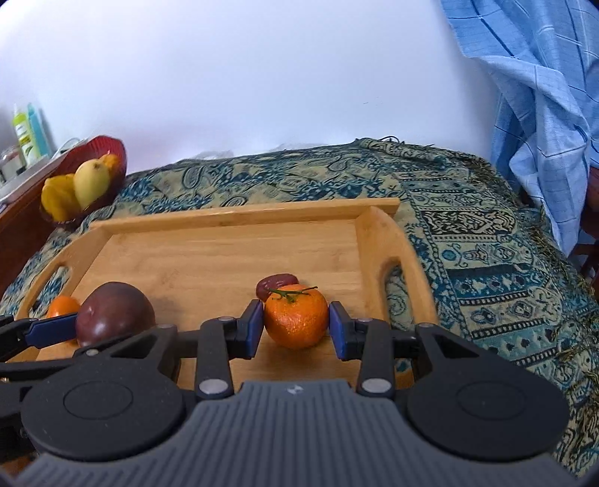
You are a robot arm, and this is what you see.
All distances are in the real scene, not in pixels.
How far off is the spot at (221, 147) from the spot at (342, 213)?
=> roughly 425 millimetres
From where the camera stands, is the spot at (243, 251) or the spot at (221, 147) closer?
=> the spot at (243, 251)
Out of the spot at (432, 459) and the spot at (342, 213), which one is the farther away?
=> the spot at (342, 213)
